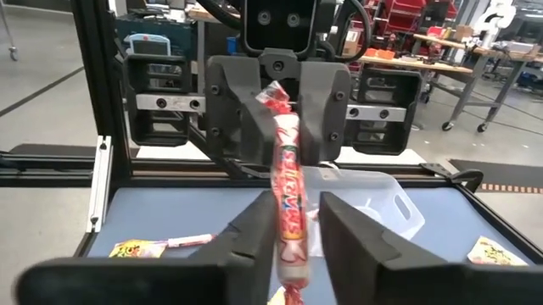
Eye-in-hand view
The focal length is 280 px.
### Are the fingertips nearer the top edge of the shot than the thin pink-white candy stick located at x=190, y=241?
Yes.

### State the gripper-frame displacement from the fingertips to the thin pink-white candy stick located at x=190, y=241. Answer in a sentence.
Measured from the fingertips in the gripper frame, the thin pink-white candy stick located at x=190, y=241 lies 0.135 meters to the left, 0.210 meters down and 0.241 meters forward.

